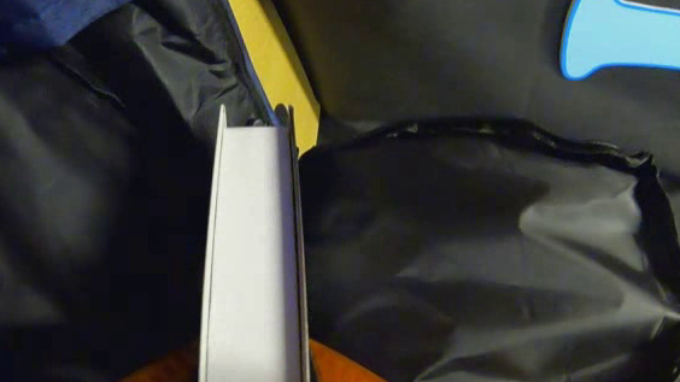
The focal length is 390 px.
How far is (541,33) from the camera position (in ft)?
1.164

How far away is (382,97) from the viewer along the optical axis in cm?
51.3

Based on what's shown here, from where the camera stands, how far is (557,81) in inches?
16.59

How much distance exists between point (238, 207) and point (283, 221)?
19 mm

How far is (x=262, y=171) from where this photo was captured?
156mm

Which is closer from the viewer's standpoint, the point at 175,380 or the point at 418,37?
the point at 175,380

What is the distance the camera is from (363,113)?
1.824 ft

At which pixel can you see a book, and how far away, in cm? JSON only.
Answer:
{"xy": [251, 300], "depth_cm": 12.2}

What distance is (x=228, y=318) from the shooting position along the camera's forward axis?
0.382 ft

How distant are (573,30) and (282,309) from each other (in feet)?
1.419

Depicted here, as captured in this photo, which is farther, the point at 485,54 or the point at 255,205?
the point at 485,54

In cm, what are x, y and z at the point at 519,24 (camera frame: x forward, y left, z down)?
(35.1, -20.4, -19.6)

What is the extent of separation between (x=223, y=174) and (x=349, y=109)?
0.425 meters

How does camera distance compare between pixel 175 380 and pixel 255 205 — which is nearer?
pixel 175 380

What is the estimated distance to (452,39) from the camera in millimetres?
389

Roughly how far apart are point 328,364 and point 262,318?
29mm

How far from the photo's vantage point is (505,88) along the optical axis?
0.454 meters

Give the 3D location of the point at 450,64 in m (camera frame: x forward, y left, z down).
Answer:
(0.429, -0.138, -0.168)
